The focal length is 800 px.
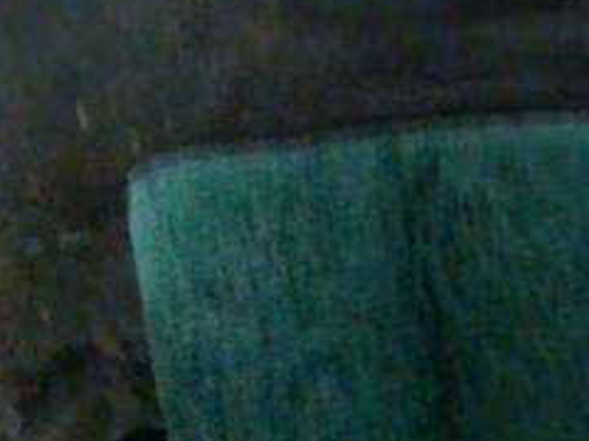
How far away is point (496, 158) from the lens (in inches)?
3.13

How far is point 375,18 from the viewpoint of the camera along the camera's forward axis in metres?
0.105

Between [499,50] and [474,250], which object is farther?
[499,50]

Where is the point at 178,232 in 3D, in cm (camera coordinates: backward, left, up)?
(-8.4, 1.1, -0.1)

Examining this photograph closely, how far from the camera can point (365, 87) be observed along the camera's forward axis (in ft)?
0.344

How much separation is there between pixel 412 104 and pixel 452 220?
29mm

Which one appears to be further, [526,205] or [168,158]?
[168,158]

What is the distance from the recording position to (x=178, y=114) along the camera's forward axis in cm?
10.7

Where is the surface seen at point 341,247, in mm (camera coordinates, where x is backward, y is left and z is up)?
(-81, -5, -3)

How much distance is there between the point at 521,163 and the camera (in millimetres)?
79

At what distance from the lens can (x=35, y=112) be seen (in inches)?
4.27

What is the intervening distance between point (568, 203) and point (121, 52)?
6.0 centimetres

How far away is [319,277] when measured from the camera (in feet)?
0.266

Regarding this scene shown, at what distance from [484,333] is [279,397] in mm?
21

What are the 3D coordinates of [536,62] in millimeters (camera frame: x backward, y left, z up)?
(-103, -32, 21)

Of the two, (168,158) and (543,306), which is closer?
(543,306)

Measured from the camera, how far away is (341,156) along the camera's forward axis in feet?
0.268

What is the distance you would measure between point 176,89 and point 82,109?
12 millimetres

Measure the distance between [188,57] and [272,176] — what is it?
0.104ft

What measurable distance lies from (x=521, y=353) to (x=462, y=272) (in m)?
0.010

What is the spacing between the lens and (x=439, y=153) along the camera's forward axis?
8.1 cm
